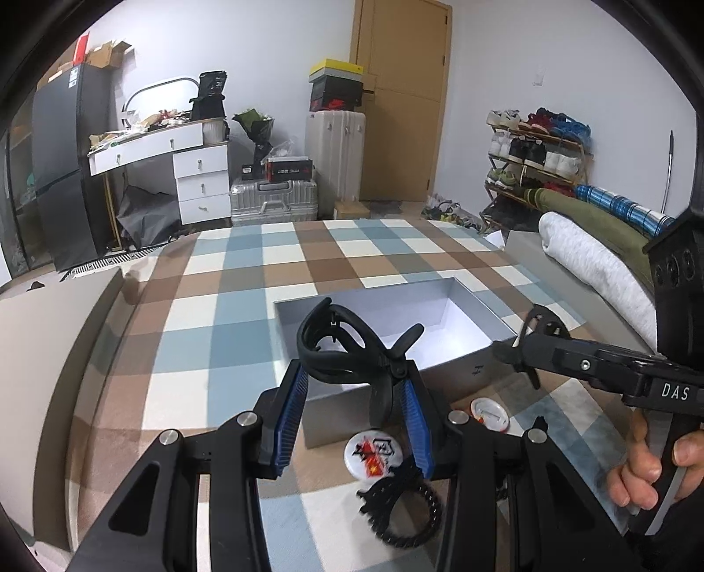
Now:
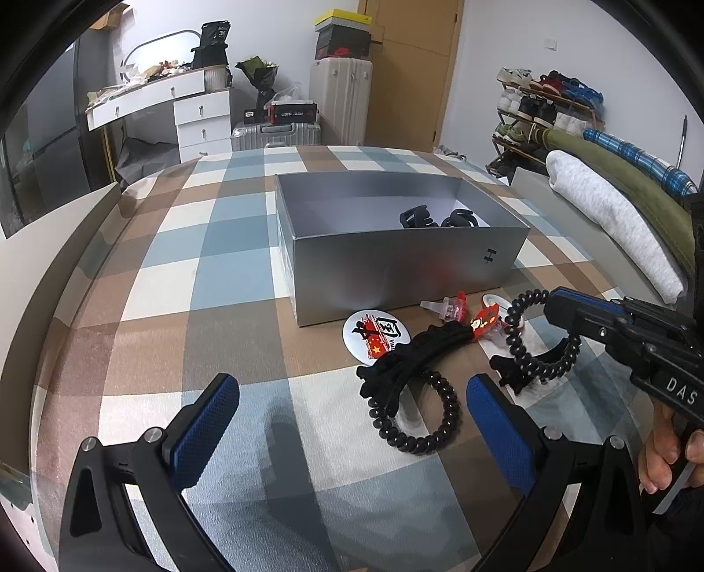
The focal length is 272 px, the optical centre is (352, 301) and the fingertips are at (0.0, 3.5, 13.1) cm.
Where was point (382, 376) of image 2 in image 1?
[377, 496]
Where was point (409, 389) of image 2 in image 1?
[401, 500]
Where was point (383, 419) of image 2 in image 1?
[378, 525]
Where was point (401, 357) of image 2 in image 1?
[395, 481]
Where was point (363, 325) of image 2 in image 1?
[362, 447]
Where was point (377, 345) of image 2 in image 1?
[374, 465]
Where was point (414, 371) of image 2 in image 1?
[405, 487]
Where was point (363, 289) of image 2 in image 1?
[361, 413]
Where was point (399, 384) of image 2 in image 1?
[392, 500]
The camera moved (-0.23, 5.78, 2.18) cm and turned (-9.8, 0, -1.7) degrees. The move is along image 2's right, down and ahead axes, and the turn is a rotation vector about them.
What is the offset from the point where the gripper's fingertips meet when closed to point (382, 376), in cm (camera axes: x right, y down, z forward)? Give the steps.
Match in image 1: (377, 496)
Lens distortion: too large to triangulate
Depth by eye ≈ 12.3 cm
Right of the camera = (x - centre x) × depth / focal length = (382 - 352) × 12.3 / 272 = 1.4 cm
Down from the camera = (y - centre y) × depth / focal length = (376 - 301) × 12.3 / 272 = 3.4 cm
From the fingertips = (right, down, depth) - fingertips = (1.4, 3.4, 12.3) - (0.0, 3.5, 13.1) = (1.4, -0.1, -0.8) cm
Would the fingertips close on that exact spot? yes
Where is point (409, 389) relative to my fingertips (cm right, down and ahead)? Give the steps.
Match in image 1: (401, 500)
Lens distortion: too large to triangulate
Depth by eye ≈ 14.4 cm
Right of the camera ≈ 3.2 cm
Down from the camera ≈ 4.9 cm
From the fingertips = (right, down, depth) - fingertips = (3.2, 4.9, 14.4) - (0.0, 3.5, 13.1) = (3.2, 1.4, 1.3) cm
Would the fingertips close on that exact spot? maybe
